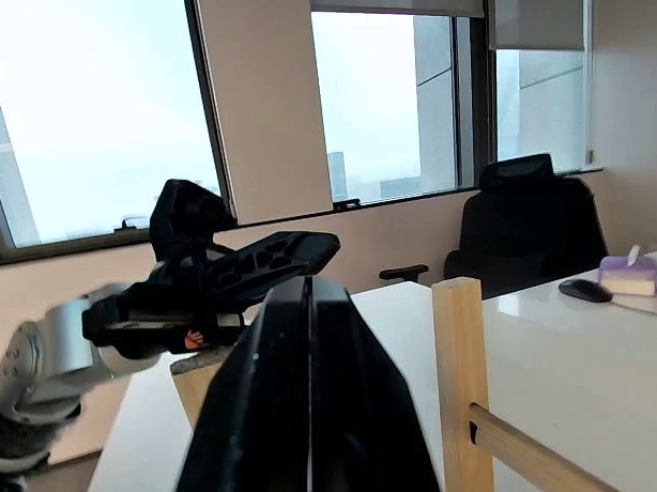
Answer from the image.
Of point column 641, row 415 and point column 453, row 372, which is a longer way from the camera?
a. point column 453, row 372
b. point column 641, row 415
-> b. point column 641, row 415
Of point column 63, row 365 and point column 503, row 329, which is a longer way from the camera?
a. point column 63, row 365
b. point column 503, row 329
-> b. point column 503, row 329
Of point column 629, row 373 and point column 153, row 384, which is a longer way from the camera?
a. point column 629, row 373
b. point column 153, row 384
-> b. point column 153, row 384
Find the distance between point column 417, row 430 and the camera.
a. 5.7 cm
b. 3.7 cm
-> a. 5.7 cm
Any idea how far point column 641, row 415 is from point column 417, row 430?
a. 48.9 cm
b. 24.7 cm
-> a. 48.9 cm
Work out how far point column 629, row 373 is from point column 153, row 384.
a. 165.7 cm
b. 75.5 cm
-> b. 75.5 cm
